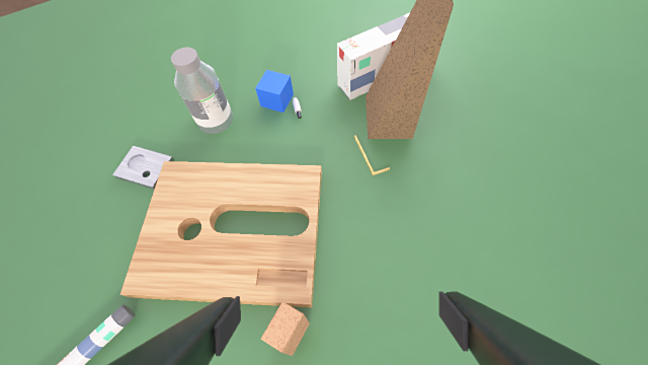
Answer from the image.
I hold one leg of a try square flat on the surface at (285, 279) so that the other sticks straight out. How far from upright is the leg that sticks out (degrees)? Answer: ~0°.
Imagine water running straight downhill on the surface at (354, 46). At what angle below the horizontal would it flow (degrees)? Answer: ~0°.
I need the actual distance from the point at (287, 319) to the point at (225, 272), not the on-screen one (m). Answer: ~0.107 m.
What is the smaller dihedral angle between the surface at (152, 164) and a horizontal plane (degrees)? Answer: ~0°.
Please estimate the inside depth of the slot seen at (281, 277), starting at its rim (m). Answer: ~0.006 m.
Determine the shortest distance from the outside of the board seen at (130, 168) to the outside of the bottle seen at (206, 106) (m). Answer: ~0.055 m.
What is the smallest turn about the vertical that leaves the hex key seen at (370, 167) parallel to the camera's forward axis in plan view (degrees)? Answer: ~15°.
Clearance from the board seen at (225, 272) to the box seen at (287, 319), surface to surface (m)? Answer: ~0.006 m.
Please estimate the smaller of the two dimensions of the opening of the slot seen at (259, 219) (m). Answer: ~0.037 m.
